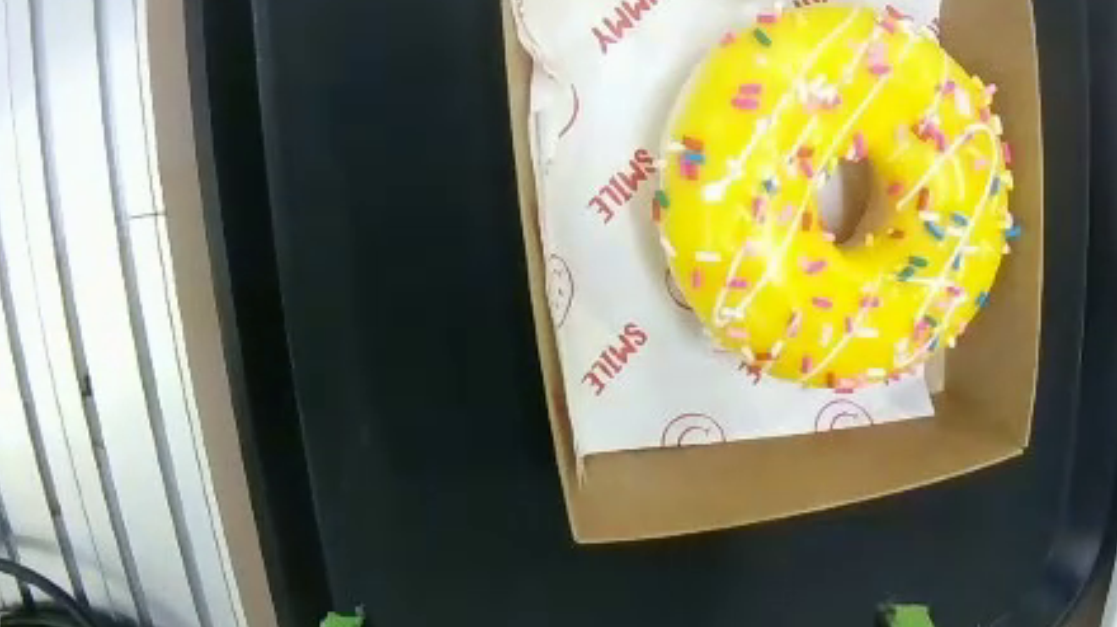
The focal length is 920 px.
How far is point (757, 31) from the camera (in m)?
0.20
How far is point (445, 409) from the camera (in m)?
0.24
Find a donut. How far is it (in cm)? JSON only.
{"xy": [818, 87], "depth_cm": 19.4}
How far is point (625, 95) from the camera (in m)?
0.22
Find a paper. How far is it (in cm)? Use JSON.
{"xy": [615, 29], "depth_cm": 21.8}
